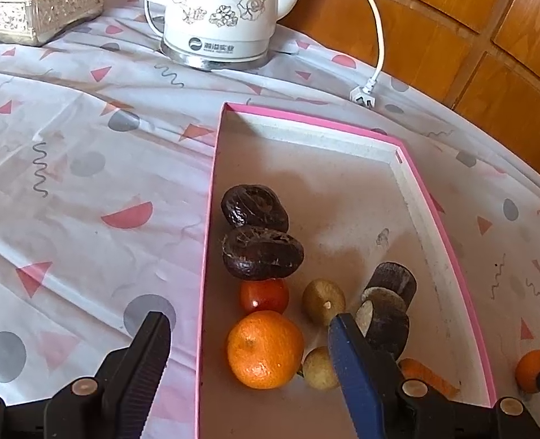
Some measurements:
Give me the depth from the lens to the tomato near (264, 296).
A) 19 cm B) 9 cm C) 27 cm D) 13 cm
A
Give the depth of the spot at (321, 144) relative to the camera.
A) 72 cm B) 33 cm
B
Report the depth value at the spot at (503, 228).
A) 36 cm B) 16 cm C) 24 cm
A
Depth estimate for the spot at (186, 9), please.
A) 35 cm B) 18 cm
A
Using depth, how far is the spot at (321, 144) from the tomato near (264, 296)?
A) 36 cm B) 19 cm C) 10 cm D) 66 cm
B
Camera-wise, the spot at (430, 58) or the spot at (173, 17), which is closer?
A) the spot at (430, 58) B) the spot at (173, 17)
B
